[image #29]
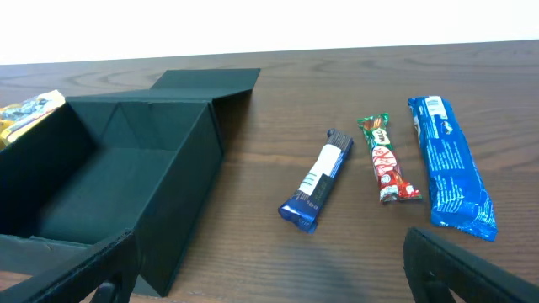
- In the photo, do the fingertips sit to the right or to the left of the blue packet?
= left
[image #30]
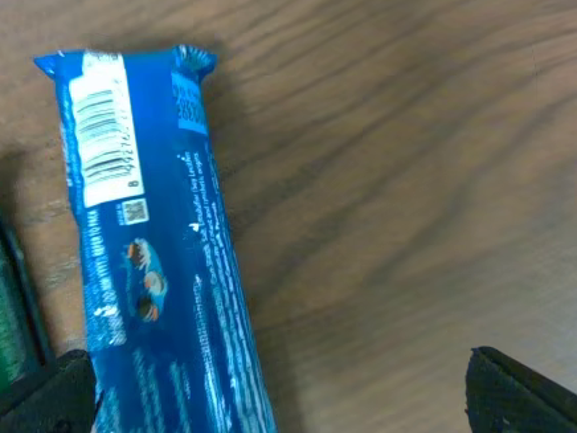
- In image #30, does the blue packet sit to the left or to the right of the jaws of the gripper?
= left
